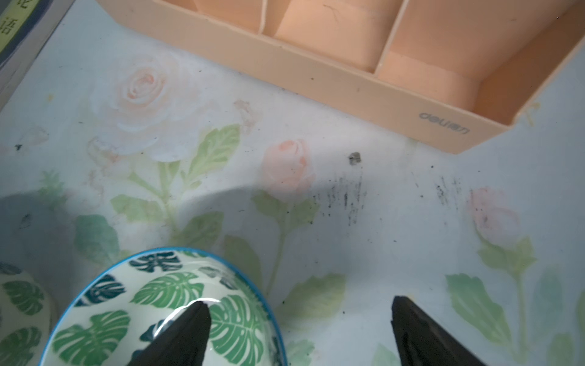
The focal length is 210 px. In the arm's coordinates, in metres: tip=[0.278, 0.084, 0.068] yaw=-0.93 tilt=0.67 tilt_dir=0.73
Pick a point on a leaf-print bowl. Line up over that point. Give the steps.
Leaf-print bowl: pixel (110, 323)
Where the gripper would land: (301, 278)
Offset right in the image ≈ -0.108 m
Offset up in the image ≈ -0.016 m
Image right, in the arm's axes = (cos(yaw), sin(yaw)) = (cos(-0.93), sin(-0.93)) = (0.598, -0.802)
Image up, in the arm's axes = (-sin(yaw), cos(yaw)) = (0.802, 0.598)
Move = offset right * image right + offset up * image up = -0.108 * (0.598, -0.802) + (-0.016) * (0.802, 0.598) = (-0.077, 0.077) m
Goal = tip + move = (0.278, 0.084) + (-0.077, 0.077) = (0.201, 0.161) m
Length of the move = sqrt((-0.077)^2 + 0.077^2) = 0.109 m
Lined up before the move (within 0.02 m)? 0.109 >= 0.02, so no
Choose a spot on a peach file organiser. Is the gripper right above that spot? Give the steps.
Peach file organiser: pixel (437, 69)
Where the gripper would land: (301, 278)
Offset right in the image ≈ 0.114 m
Offset up in the image ≈ 0.157 m
Image right, in the arm's axes = (cos(yaw), sin(yaw)) = (cos(-0.93), sin(-0.93)) = (0.598, -0.802)
Image up, in the arm's axes = (-sin(yaw), cos(yaw)) = (0.802, 0.598)
Move = offset right * image right + offset up * image up = 0.114 * (0.598, -0.802) + 0.157 * (0.802, 0.598) = (0.194, 0.002) m
Goal = tip + move = (0.278, 0.084) + (0.194, 0.002) = (0.472, 0.086) m
Length of the move = sqrt(0.194^2 + 0.002^2) = 0.194 m
Lined up (within 0.02 m)? 0.194 >= 0.02, so no
